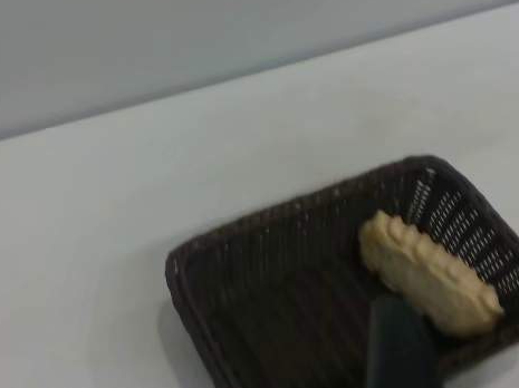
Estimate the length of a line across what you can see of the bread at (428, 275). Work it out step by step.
True span ≈ 14.4 cm
Edges: (365, 223), (490, 328)
Apparent span = √((490 - 365)² + (328 - 223)²) = 163 px
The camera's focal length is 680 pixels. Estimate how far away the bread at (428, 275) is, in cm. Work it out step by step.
Depth = focal length × true span / apparent span = 680 × 14.4 / 163 = 60.1 cm
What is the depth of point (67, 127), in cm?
78.1
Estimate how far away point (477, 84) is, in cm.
88.7
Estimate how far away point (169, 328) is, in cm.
63.8
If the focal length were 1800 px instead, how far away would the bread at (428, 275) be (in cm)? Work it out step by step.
Depth = focal length × true span / apparent span = 1800 × 14.4 / 163 = 159.0 cm
